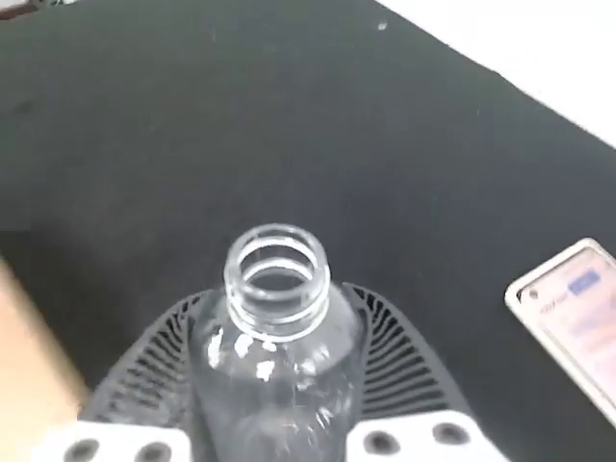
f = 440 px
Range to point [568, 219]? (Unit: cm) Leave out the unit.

29.0

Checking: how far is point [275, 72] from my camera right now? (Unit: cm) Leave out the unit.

37.0

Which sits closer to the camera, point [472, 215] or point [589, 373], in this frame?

point [589, 373]

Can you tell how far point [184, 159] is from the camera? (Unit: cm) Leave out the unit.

31.0

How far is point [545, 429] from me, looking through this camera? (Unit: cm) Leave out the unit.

22.2

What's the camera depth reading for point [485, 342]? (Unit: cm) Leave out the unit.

24.7

